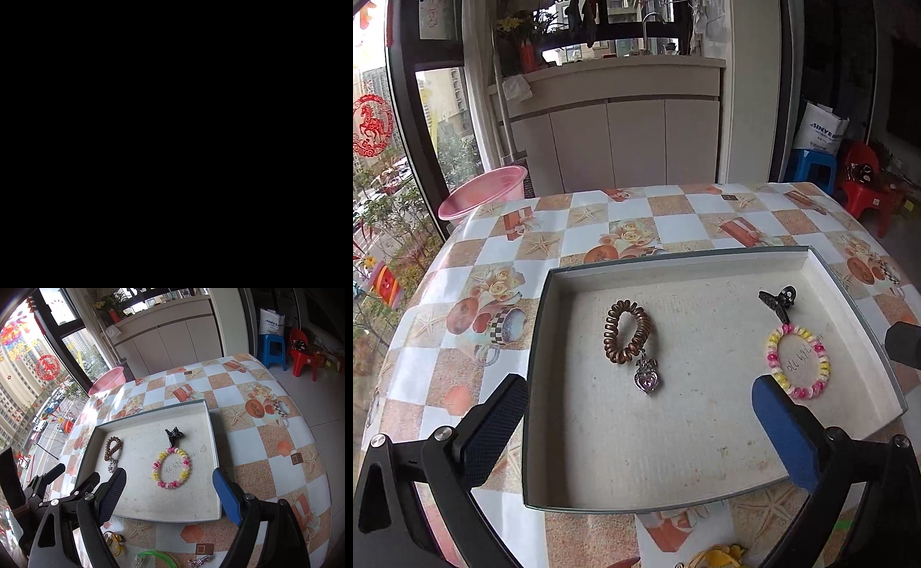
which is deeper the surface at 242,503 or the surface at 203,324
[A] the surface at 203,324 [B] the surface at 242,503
A
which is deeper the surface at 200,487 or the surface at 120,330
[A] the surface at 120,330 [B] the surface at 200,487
A
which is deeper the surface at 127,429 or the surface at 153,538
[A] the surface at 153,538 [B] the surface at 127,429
B
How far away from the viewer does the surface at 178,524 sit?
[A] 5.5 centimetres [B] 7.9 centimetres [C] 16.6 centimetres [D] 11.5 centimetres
C
